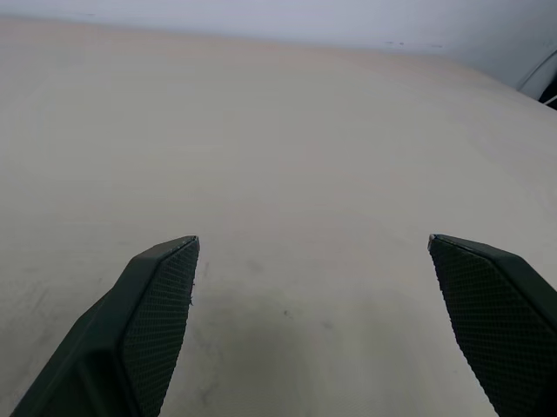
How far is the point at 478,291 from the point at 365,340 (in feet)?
0.238

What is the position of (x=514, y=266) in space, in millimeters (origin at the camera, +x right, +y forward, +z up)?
(52, 73, -12)

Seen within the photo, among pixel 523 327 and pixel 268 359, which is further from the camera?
pixel 268 359

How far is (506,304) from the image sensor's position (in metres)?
0.070

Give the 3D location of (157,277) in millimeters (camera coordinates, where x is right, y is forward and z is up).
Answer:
(-25, 73, -15)

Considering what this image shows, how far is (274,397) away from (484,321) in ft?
0.265

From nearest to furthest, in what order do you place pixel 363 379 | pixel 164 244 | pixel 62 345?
1. pixel 62 345
2. pixel 164 244
3. pixel 363 379

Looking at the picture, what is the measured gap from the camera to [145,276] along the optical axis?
7.1cm

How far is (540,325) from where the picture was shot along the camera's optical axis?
0.203 feet

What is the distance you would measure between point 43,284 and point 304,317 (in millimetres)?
118

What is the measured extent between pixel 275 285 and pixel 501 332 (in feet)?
0.344

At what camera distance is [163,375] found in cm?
7.4

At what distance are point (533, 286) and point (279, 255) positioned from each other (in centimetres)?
12.3

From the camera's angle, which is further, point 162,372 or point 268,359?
point 268,359

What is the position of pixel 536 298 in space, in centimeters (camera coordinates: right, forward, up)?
(5.0, 6.5, -1.7)

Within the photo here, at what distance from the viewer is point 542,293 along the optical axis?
0.218 ft

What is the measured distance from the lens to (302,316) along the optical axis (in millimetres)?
153

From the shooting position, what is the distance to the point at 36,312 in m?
0.142

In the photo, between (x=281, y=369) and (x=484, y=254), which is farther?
(x=281, y=369)

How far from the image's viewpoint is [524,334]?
0.216ft

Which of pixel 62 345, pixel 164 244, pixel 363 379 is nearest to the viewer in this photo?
pixel 62 345

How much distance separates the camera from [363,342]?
0.466 ft
